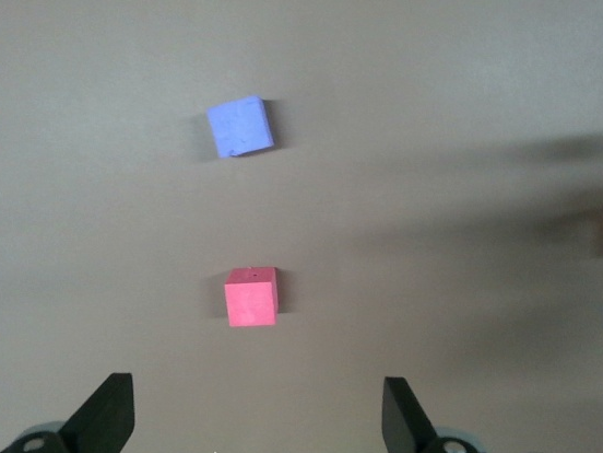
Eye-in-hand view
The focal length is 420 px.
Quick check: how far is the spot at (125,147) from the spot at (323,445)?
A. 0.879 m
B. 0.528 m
B.

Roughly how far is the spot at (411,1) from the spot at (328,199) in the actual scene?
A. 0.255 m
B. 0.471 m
A.

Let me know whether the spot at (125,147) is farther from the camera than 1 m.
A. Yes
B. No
B.

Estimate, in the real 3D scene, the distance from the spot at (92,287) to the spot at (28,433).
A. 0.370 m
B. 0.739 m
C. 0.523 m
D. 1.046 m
C.

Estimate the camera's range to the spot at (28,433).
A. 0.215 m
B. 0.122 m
B.

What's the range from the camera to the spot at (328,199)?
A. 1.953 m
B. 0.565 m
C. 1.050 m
B.

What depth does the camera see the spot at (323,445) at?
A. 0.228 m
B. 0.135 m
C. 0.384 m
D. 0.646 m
D.

